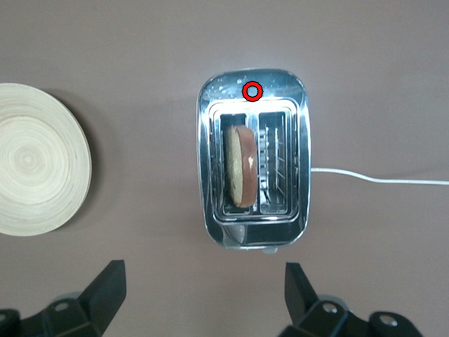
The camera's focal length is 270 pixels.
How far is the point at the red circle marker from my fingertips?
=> 25.9 cm
